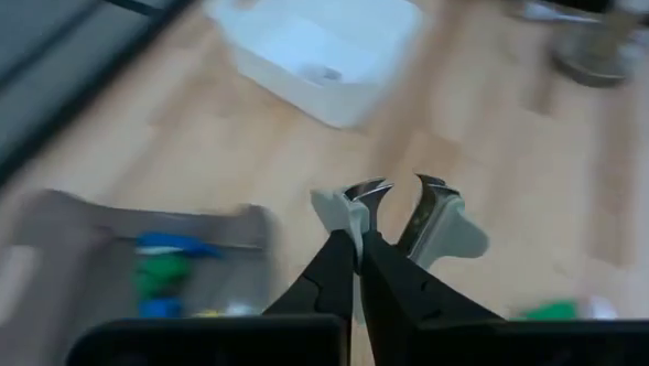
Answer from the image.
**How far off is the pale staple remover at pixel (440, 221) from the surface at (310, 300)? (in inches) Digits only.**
3.1

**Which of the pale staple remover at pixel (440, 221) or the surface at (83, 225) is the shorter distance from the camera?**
pale staple remover at pixel (440, 221)

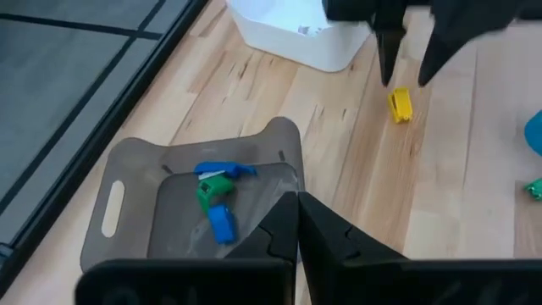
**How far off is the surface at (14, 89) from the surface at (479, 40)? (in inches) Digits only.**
109.6

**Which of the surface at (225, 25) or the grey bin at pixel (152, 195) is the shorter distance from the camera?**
grey bin at pixel (152, 195)

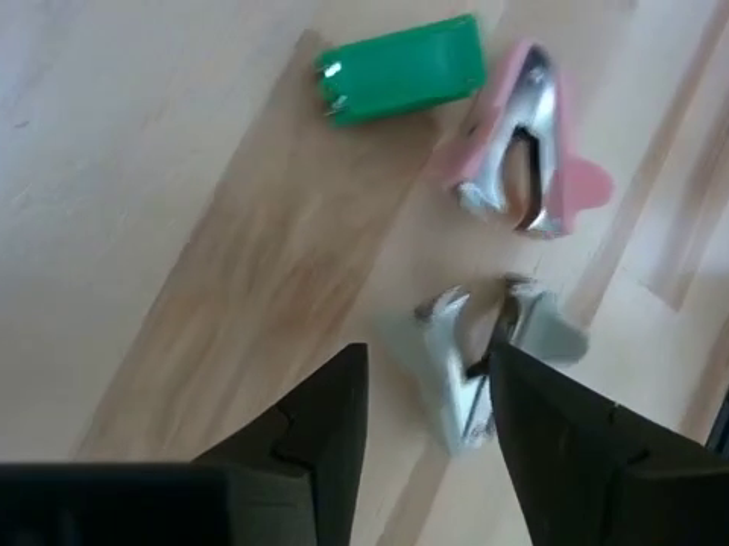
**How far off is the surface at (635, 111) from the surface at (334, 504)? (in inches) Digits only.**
6.7

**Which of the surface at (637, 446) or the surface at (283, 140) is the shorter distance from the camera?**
surface at (637, 446)

